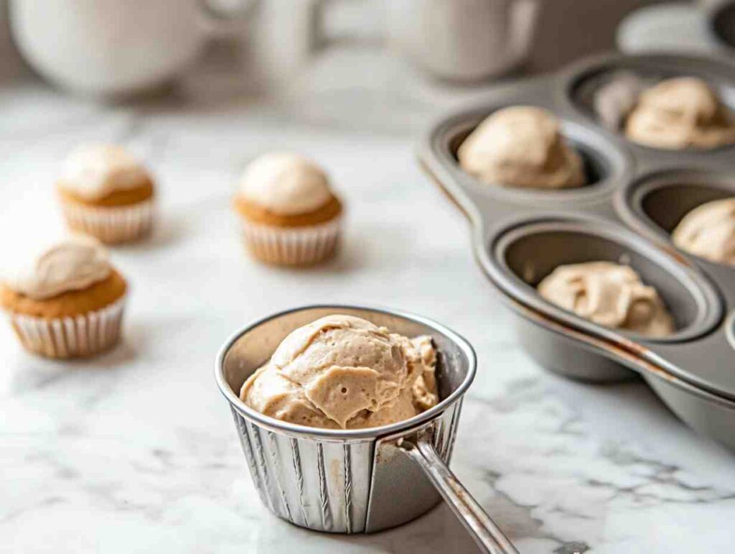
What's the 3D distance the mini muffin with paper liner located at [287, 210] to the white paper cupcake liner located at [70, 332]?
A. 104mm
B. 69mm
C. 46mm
A. 104mm
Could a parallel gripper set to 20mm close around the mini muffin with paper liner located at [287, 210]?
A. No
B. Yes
A. No
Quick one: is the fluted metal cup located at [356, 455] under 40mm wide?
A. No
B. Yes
A. No
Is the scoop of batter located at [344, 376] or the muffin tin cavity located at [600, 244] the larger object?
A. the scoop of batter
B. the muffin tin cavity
B. the muffin tin cavity
